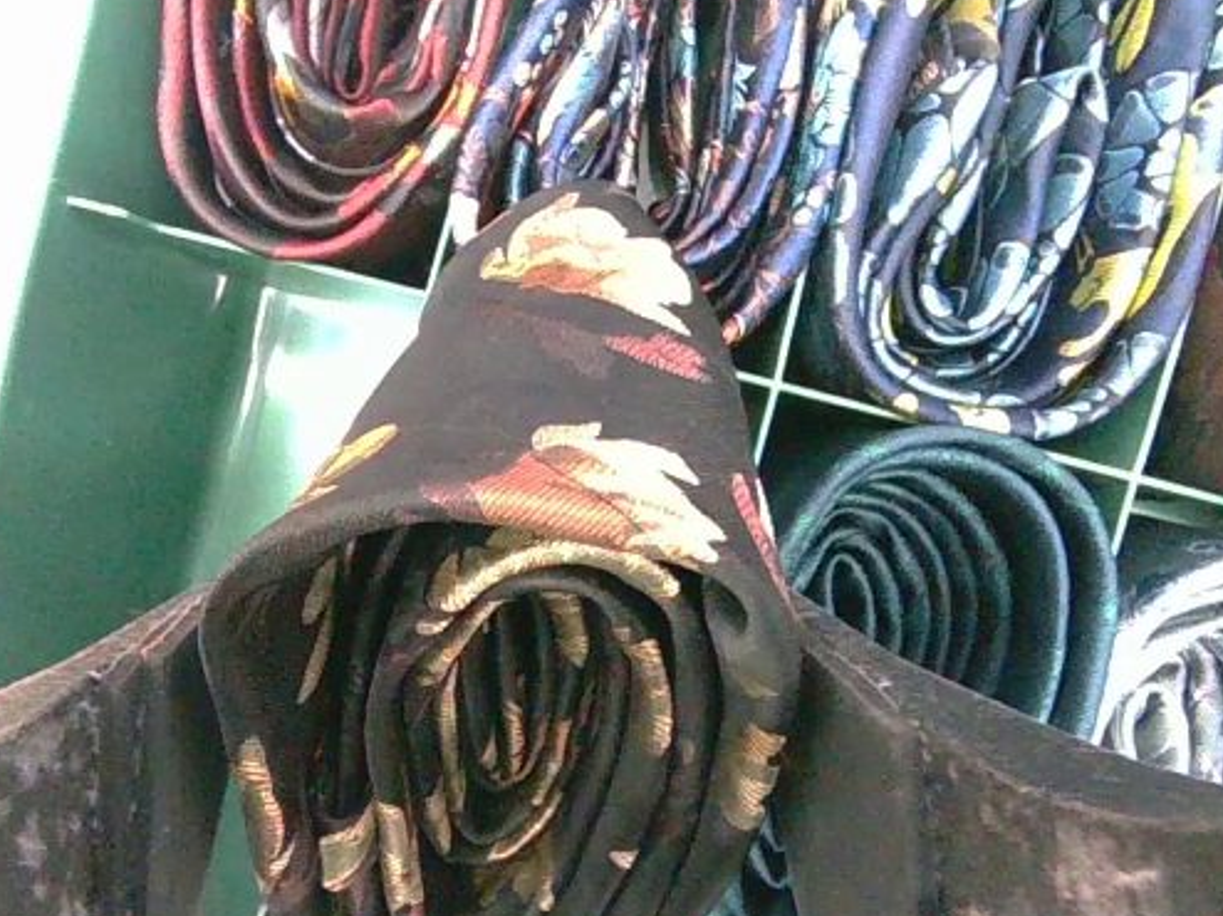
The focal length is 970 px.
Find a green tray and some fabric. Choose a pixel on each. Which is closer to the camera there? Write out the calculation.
Green tray: pixel (184, 370), depth ≈ 20.8 cm
Fabric: pixel (503, 654), depth ≈ 13.4 cm
Comparison: 13.4 < 20.8
Closer to the camera: fabric
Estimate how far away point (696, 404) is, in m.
0.112
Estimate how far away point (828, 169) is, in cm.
15.2
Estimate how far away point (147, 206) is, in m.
0.172
